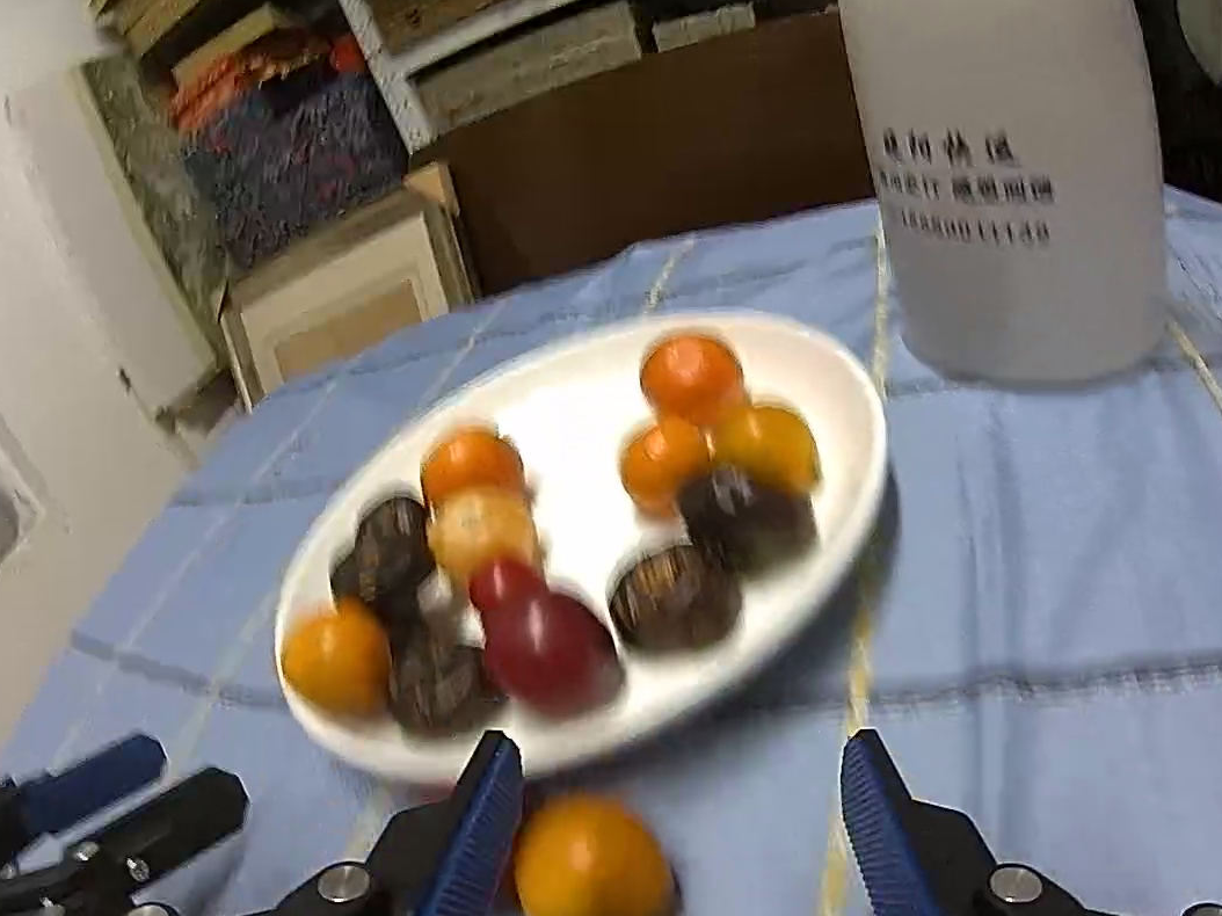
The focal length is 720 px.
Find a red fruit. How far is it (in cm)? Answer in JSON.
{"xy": [553, 656], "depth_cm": 19.7}
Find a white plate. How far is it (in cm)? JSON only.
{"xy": [566, 405], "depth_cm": 35.9}
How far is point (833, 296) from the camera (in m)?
0.389
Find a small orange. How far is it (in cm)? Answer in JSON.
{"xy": [334, 656], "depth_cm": 21.2}
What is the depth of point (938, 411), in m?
0.289
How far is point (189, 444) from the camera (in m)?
1.242
